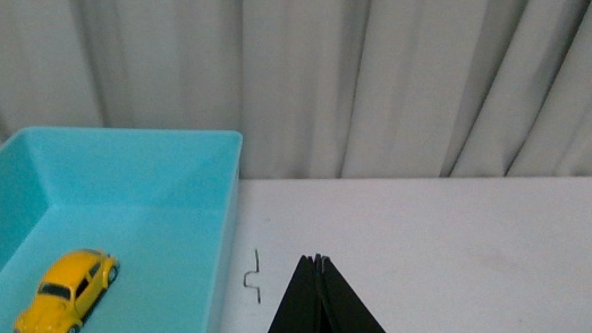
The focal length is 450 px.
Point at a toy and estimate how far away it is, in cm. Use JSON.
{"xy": [69, 288], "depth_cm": 37.4}
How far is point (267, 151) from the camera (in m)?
0.557
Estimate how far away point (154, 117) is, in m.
0.529
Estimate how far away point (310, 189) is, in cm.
56.8
